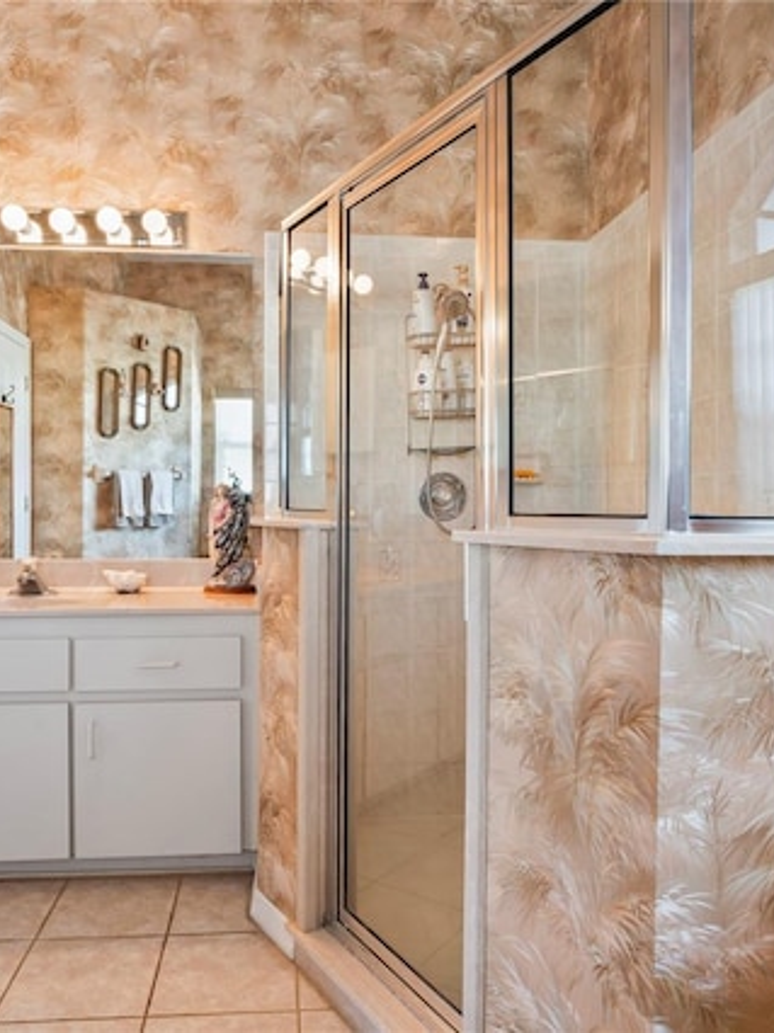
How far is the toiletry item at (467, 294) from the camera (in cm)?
170.8
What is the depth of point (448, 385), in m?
1.804
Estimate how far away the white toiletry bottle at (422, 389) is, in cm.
190.4
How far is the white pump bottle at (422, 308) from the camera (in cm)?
191.9
